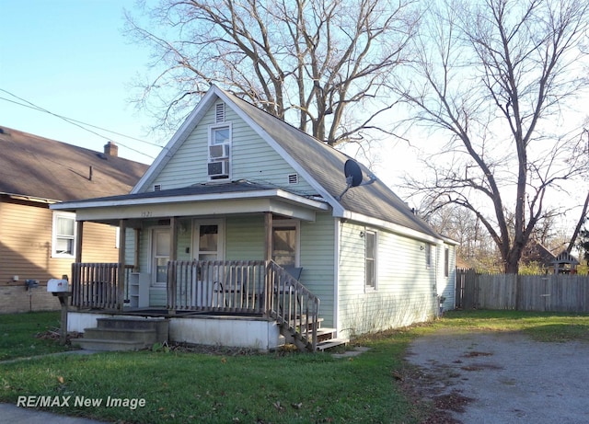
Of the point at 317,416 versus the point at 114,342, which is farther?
the point at 114,342

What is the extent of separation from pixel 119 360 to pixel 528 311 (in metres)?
19.4

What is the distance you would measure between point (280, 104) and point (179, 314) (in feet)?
72.1

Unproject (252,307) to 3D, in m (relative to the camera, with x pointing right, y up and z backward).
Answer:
(-0.79, -1.80, -10.40)

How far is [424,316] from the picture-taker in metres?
18.6

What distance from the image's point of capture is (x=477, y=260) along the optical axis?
50719mm

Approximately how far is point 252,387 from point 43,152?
1829 centimetres

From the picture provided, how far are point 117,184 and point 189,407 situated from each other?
1870 cm

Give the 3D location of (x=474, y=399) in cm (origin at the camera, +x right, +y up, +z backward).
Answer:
(236, -246, -728)

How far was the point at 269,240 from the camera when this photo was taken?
10461 millimetres

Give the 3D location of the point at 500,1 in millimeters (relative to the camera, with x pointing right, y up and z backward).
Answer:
(10221, 10473, -27547)

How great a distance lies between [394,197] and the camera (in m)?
20.6

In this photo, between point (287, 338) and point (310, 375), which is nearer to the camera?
point (310, 375)

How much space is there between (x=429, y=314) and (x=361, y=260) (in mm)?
7258

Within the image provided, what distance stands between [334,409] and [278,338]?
4.26 m

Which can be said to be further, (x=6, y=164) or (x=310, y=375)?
(x=6, y=164)

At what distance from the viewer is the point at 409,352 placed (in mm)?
11188

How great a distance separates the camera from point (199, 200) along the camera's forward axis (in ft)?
35.7

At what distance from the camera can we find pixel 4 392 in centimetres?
663

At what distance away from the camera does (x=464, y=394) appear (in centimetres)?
759

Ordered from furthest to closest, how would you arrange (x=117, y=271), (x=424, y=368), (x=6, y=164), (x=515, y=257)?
1. (x=515, y=257)
2. (x=6, y=164)
3. (x=117, y=271)
4. (x=424, y=368)

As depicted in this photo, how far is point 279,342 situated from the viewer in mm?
10445

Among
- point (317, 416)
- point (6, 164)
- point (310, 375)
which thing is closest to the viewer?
point (317, 416)
